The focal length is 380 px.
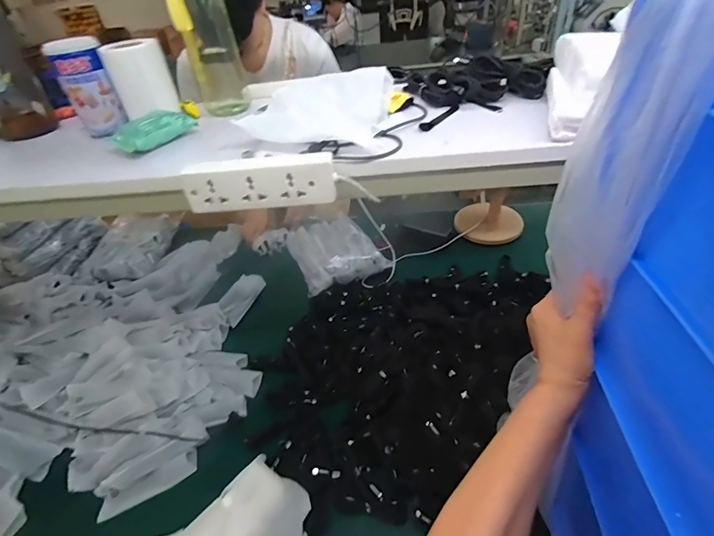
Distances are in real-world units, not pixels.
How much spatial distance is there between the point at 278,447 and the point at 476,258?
25.80 inches

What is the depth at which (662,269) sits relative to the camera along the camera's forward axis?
10.05 inches

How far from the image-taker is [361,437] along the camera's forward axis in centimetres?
65.2

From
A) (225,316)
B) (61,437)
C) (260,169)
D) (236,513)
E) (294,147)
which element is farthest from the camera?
(225,316)

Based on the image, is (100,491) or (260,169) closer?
(260,169)

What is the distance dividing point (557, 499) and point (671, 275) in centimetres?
32.7

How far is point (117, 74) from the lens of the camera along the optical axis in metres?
0.531

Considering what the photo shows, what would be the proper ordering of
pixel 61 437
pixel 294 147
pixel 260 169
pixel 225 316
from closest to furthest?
1. pixel 260 169
2. pixel 294 147
3. pixel 61 437
4. pixel 225 316

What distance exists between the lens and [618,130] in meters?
0.245

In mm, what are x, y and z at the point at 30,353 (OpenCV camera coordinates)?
(-672, 177, 778)

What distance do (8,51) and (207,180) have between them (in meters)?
0.437

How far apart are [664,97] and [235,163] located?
373 mm

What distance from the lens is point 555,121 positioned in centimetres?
40.6

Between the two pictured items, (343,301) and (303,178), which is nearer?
(303,178)

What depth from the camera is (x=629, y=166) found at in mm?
246

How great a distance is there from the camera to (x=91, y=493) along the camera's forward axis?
0.631 m

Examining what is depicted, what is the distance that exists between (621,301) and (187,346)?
790mm

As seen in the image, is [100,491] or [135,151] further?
[100,491]

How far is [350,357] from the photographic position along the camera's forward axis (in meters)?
0.762

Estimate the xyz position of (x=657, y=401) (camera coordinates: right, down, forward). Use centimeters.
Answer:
(21.6, 9.6, 27.1)

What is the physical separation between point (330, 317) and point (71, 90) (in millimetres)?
605

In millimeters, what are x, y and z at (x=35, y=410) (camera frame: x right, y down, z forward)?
(-605, 267, 711)

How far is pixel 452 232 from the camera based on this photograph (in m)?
1.114
